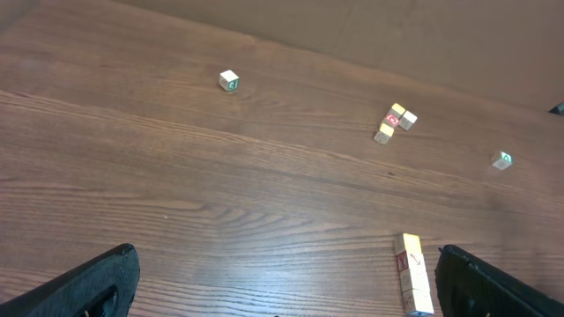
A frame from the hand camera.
(1) By what amount is the spot at pixel [344, 89] deeper than the spot at pixel [145, 178] in inches? Return JSON.
Solution: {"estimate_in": 11.4}
